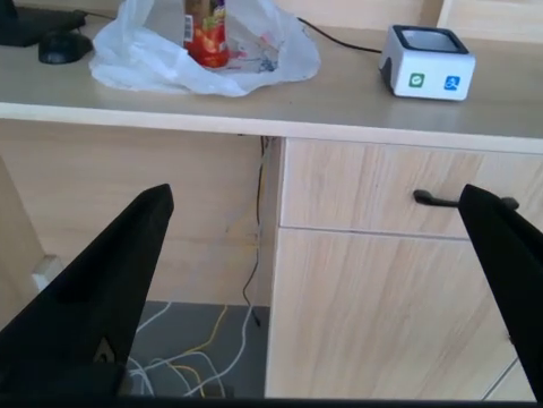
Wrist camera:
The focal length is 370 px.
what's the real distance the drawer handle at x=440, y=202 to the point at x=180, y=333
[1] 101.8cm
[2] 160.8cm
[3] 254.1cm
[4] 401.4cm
[1]
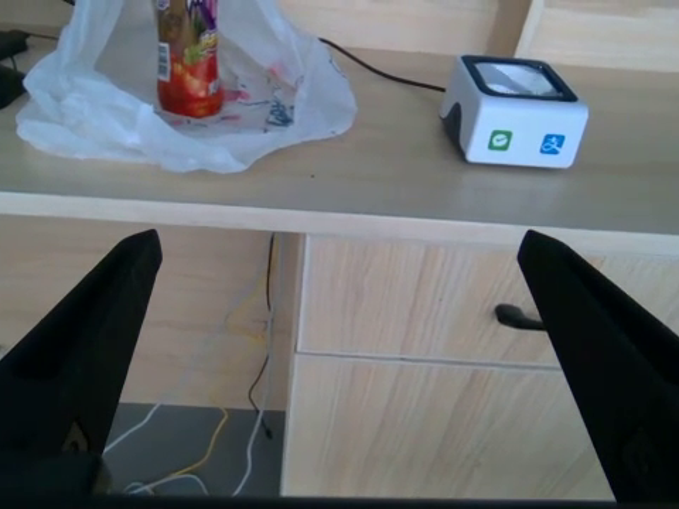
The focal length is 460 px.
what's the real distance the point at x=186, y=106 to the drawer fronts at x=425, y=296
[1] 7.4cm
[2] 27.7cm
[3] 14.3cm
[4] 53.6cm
[2]
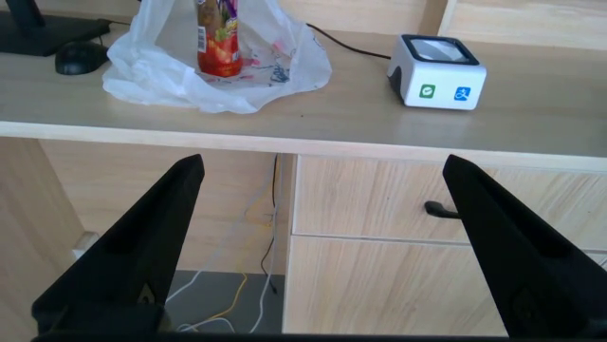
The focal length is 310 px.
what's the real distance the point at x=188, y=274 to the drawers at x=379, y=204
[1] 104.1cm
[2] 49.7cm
[1]
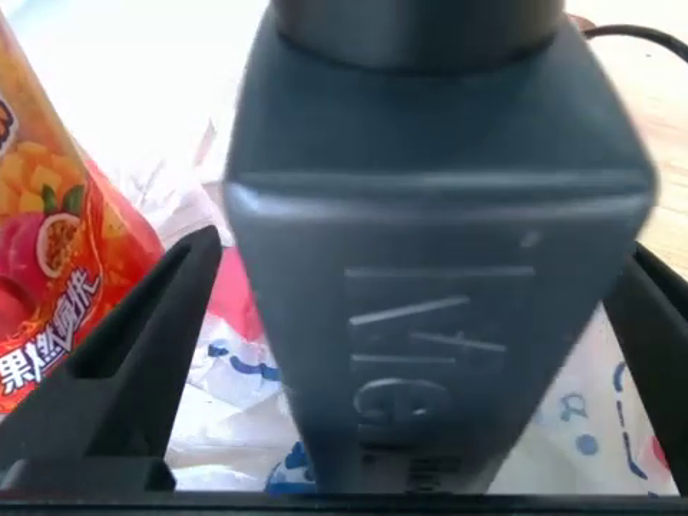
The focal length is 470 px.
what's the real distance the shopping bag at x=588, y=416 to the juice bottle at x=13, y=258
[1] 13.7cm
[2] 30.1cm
[1]
